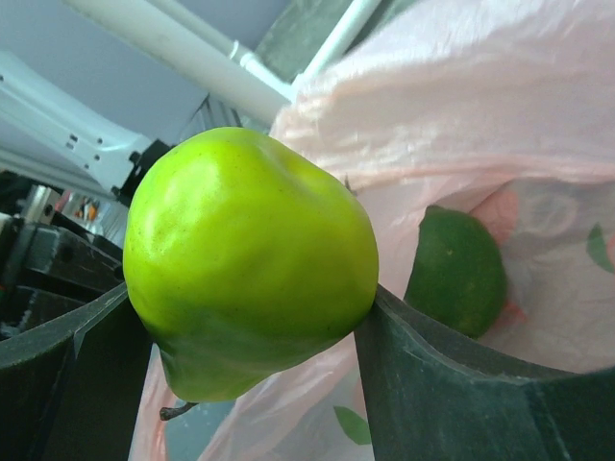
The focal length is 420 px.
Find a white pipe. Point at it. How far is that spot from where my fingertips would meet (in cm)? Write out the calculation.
Where the fingertips would meet: at (255, 281), depth ~ 14.9 cm
White pipe: at (209, 64), depth ~ 24.6 cm
Forward = object depth - fingertip depth = 24.6 - 14.9 = 9.7 cm
Right of the fingertips ~ -3.2 cm
Down from the fingertips ~ -11.6 cm
Straight-line distance = sqrt(forward**2 + right**2 + down**2) = sqrt(9.7**2 + (-3.2)**2 + (-11.6)**2) = 15.5 cm
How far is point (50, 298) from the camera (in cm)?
18.9
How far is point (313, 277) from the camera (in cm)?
10.0
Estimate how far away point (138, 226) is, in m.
0.10
